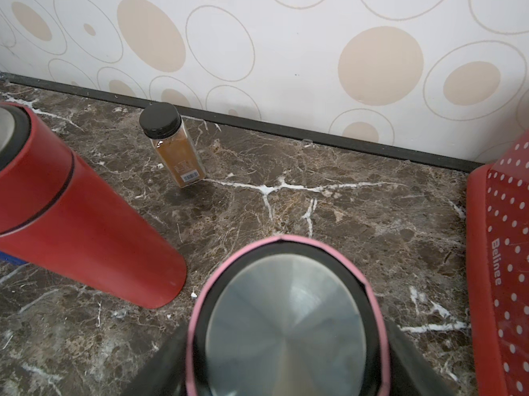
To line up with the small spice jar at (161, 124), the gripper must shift left.
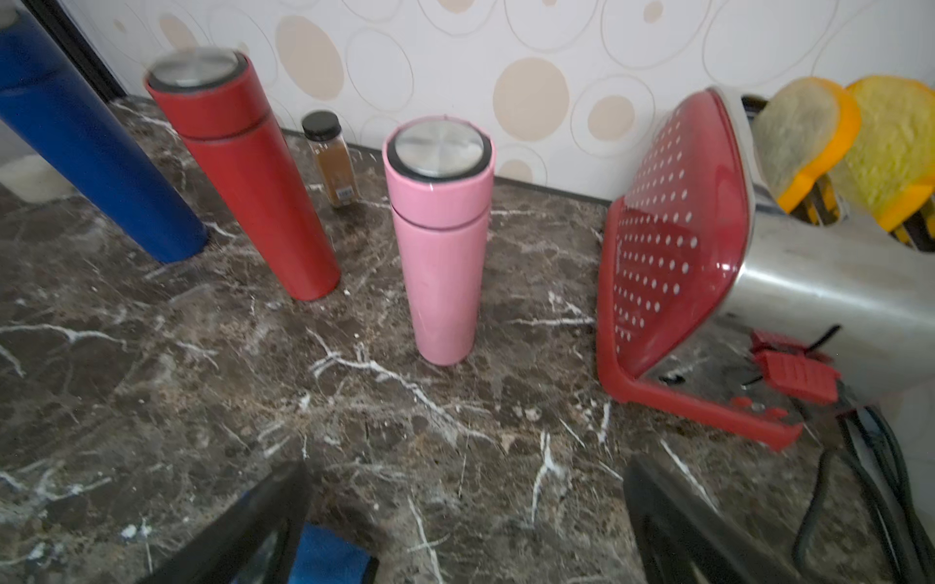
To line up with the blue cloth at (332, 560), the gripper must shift left.
